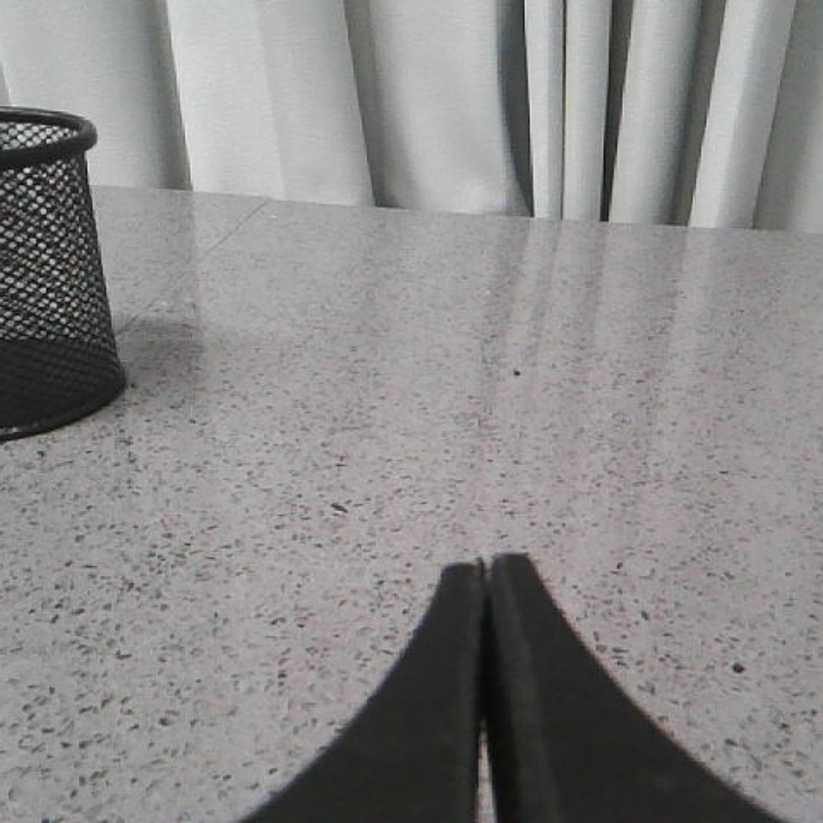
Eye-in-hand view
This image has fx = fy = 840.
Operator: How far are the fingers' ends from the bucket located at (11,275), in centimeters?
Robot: roughly 23.1 cm
